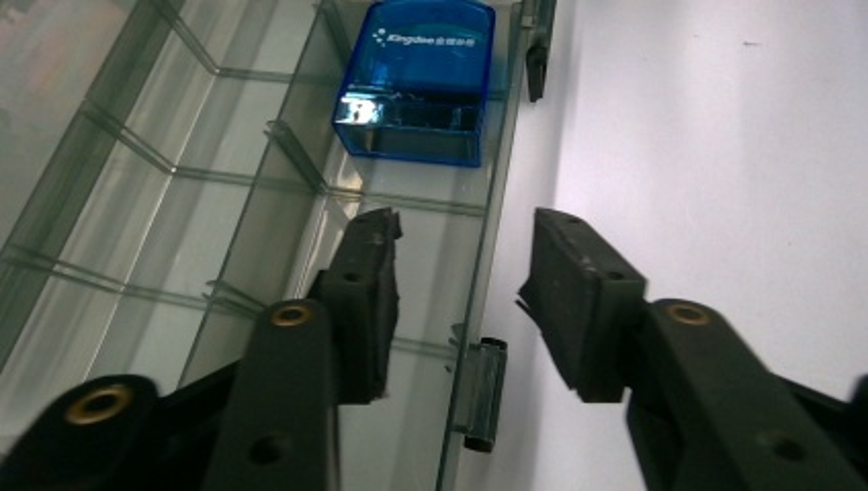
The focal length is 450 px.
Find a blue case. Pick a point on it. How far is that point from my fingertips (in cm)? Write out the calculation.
Where the fingertips would meet: pixel (473, 253), depth ~ 11.2 cm
Blue case: pixel (408, 117), depth ~ 14.5 cm
Ahead = object depth - fingertip depth = 14.5 - 11.2 = 3.3 cm
Right of the fingertips ~ -1.8 cm
Down from the fingertips ~ -4.4 cm
Straight-line distance = sqrt(ahead**2 + right**2 + down**2) = sqrt(3.3**2 + (-1.8)**2 + (-4.4)**2) = 5.8 cm
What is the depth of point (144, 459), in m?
0.054
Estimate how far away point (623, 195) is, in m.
0.151
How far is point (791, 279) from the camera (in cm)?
13.5
